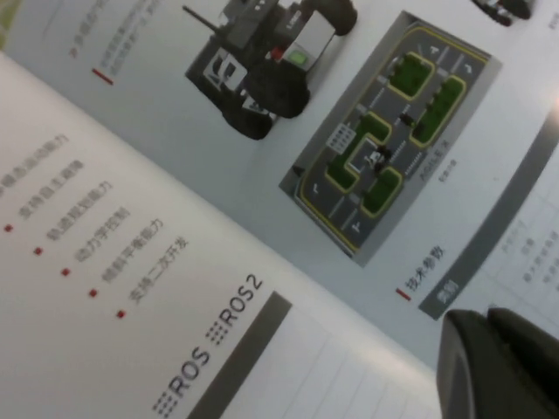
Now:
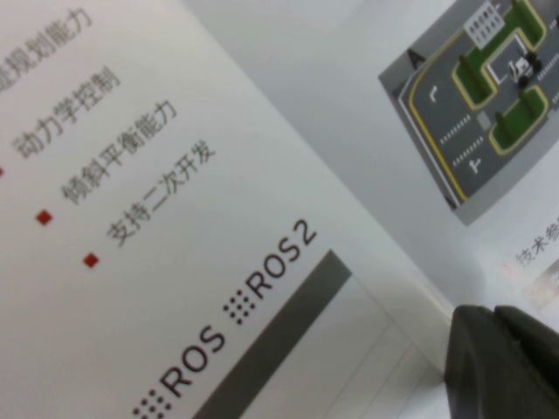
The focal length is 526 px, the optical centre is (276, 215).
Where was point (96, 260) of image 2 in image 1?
[123, 314]
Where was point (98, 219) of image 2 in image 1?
[123, 291]
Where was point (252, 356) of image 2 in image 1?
on the gripper
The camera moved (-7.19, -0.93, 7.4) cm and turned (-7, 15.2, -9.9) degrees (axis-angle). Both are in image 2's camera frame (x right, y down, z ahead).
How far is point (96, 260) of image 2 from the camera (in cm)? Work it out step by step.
Same point in image 1: (123, 314)
Lens distortion: small
Without the rotation = (123, 314) rotated by (7, -15.2, 9.9) degrees = (-53, 213)
Shift in x = -53 - 96 = -149 px
Pixels from centre = -53 - 276 = -329 px
Depth = (focal length * move right - pixels from centre * move ahead) / shift = (526 * (-7.19) - (-329) * 7.4) / (-149) = (-3781.94 - (-2434.6)) / (-149) = -1347.34 / (-149) = 9.0 cm
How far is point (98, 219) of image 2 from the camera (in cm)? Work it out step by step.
Same point in image 1: (123, 291)
Lens distortion: small
Without the rotation = (123, 291) rotated by (7, -15.2, 9.9) degrees = (-50, 188)
Shift in x = -50 - 98 = -148 px
Pixels from centre = -50 - 276 = -326 px
Depth = (focal length * move right - pixels from centre * move ahead) / shift = (526 * (-7.19) - (-326) * 7.4) / (-148) = (-3781.94 - (-2412.4)) / (-148) = -1369.54 / (-148) = 9.3 cm
